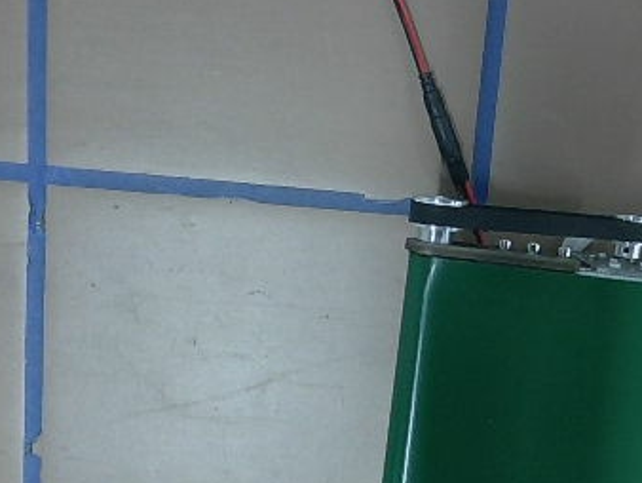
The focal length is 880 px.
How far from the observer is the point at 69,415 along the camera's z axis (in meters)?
0.512

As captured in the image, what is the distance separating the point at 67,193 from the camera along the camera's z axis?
0.497 meters

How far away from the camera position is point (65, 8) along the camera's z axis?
0.485 meters

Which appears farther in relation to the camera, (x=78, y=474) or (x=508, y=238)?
(x=78, y=474)

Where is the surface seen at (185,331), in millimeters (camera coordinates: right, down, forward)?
(-75, 51, 500)

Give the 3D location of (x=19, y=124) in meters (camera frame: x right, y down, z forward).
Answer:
(-0.160, -0.062, 0.495)

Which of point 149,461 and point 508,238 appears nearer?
point 508,238

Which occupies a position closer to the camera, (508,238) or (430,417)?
(430,417)

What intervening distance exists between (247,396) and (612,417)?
0.204 m

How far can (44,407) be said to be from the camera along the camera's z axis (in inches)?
20.18

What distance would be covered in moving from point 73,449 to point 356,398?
0.165 meters

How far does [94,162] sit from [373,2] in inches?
6.78

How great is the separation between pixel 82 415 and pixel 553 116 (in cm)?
31.1

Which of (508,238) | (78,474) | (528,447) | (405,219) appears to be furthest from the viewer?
(78,474)

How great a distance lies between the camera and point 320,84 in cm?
47.7

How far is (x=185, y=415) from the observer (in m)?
0.506

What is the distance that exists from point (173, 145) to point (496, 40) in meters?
0.181

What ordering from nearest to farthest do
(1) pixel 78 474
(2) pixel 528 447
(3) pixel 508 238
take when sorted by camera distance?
(2) pixel 528 447
(3) pixel 508 238
(1) pixel 78 474

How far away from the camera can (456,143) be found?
18.50 inches

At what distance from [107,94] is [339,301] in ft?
0.543

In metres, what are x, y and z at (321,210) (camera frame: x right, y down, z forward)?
(0.001, -0.017, 0.485)

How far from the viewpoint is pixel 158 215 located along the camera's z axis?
49.4 centimetres

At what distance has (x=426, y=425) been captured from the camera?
417mm
